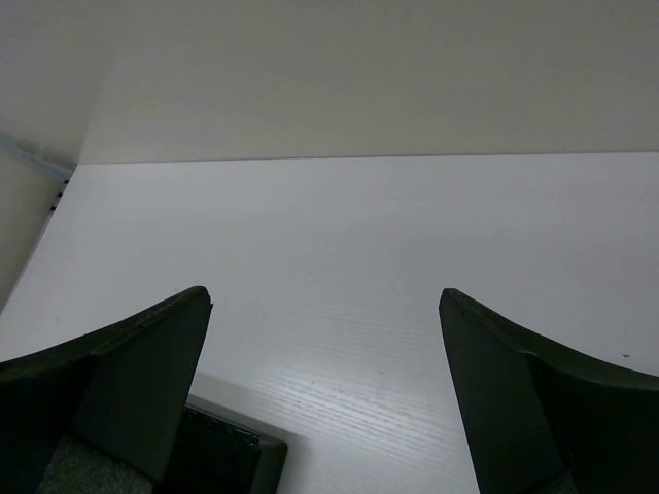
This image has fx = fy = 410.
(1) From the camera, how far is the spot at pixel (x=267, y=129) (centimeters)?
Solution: about 47.8 cm
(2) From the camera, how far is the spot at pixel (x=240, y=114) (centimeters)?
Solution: about 46.1 cm
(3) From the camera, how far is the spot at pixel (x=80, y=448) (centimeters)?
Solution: about 7.7 cm
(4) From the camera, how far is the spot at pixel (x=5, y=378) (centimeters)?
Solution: about 6.5 cm
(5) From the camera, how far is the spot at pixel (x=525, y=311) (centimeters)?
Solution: about 35.3 cm
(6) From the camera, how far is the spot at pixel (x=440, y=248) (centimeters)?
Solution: about 40.7 cm
